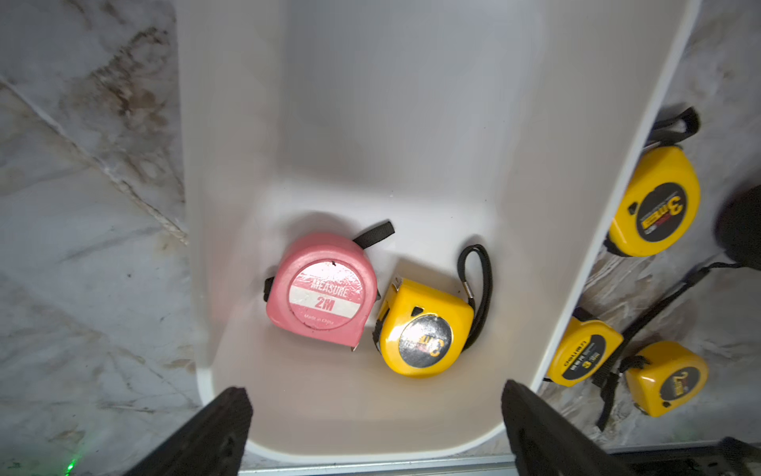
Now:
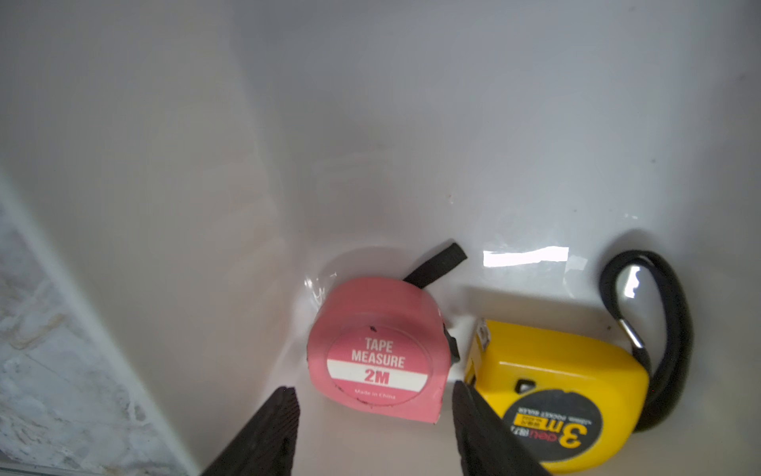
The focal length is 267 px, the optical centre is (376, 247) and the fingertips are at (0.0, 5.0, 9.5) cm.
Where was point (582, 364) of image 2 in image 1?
[447, 301]
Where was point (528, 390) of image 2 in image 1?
[418, 315]
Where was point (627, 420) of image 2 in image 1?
[462, 339]
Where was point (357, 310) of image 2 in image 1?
[323, 249]
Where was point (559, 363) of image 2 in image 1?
[436, 299]
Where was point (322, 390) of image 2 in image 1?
[276, 317]
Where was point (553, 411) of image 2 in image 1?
[429, 330]
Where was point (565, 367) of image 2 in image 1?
[439, 302]
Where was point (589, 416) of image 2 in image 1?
[446, 334]
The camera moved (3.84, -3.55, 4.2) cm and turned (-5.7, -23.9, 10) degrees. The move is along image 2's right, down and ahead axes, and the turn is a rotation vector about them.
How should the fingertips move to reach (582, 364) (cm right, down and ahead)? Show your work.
Match in image 1: (447, 301)
Lens distortion: small
Without the rotation = (447, 301) rotated by (5.7, 23.9, -10) degrees = (597, 256)
Parallax in y = 256 - 364 = -108 px
Pixels from centre = 256 - 247 = 9 px
Depth = (focal length · move down - pixels from centre · move ahead) / parallax = (267 · (-3.55) - 9 · 4.2) / (-108) = (-947.85 - 37.8) / (-108) = -985.65 / (-108) = 9.1 cm
Right of the camera ≈ 7.1 cm
Down from the camera ≈ 3.7 cm
From the fingertips = (right, down, depth) - fingertips = (7.1, 3.7, 9.1) - (0.0, 5.0, 9.5) = (7.1, -1.3, -0.4) cm
Would closing now pinch that exact spot? no
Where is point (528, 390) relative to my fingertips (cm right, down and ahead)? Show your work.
Match in image 1: (418, 315)
Lens distortion: small
Without the rotation = (418, 315) rotated by (5.7, 23.9, -10) degrees = (557, 276)
Parallax in y = 276 - 390 = -114 px
Pixels from centre = 276 - 247 = 29 px
Depth = (focal length · move down - pixels from centre · move ahead) / parallax = (267 · (-3.55) - 29 · 4.2) / (-114) = (-947.85 - 121.8) / (-114) = -1069.65 / (-114) = 9.4 cm
Right of the camera ≈ 5.4 cm
Down from the camera ≈ 4.7 cm
From the fingertips = (right, down, depth) - fingertips = (5.4, 4.7, 9.4) - (0.0, 5.0, 9.5) = (5.4, -0.3, -0.1) cm
Would closing now pinch that exact spot? no
